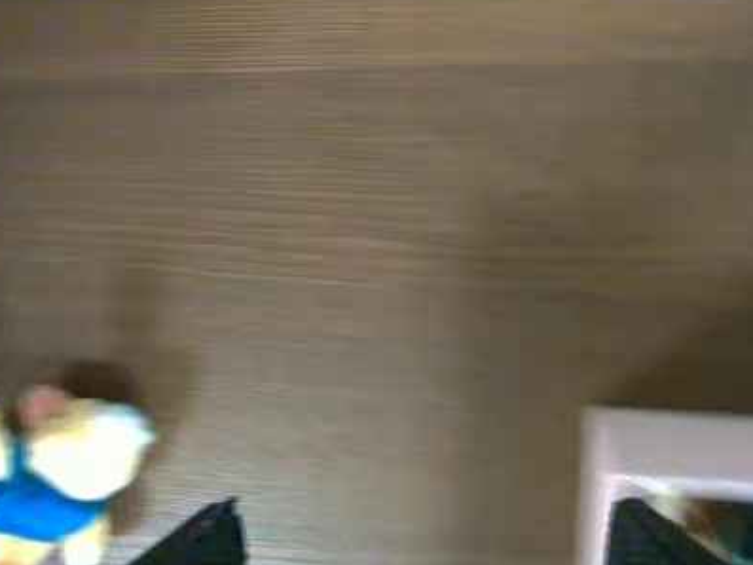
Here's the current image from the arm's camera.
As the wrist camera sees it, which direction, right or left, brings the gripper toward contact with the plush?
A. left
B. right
A.

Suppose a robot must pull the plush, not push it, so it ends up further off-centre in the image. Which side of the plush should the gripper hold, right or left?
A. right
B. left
B.

